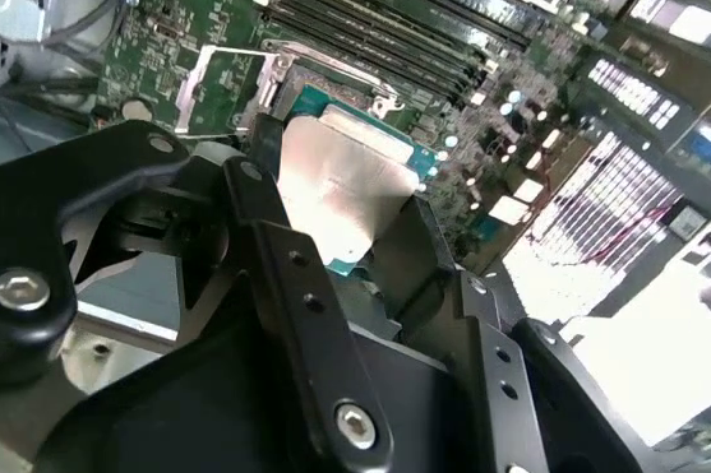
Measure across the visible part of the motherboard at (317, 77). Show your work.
Actual size ≈ 31.0 cm
Endpoints: (102, 77), (571, 77)
Apparent size = 571 − 102 = 469 px
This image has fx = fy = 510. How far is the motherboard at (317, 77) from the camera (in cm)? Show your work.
Depth = focal length × actual size ÷ apparent size = 510 × 31.0 ÷ 469 = 33.7 cm
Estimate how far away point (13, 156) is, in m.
0.328
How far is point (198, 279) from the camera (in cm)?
10.6
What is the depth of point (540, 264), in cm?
32.6
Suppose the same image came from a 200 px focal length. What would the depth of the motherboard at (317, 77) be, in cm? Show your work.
Depth = focal length × actual size ÷ apparent size = 200 × 31.0 ÷ 469 = 13.2 cm
